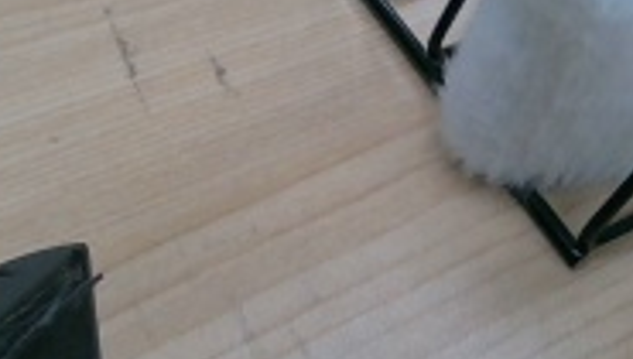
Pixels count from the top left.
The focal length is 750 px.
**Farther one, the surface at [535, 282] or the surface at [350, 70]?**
the surface at [350, 70]

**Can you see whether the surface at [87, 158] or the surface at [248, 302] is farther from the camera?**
Farther: the surface at [87, 158]

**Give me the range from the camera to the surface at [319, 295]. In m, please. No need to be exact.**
I'd estimate 0.16 meters.

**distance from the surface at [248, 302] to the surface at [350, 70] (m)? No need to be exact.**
~0.07 meters

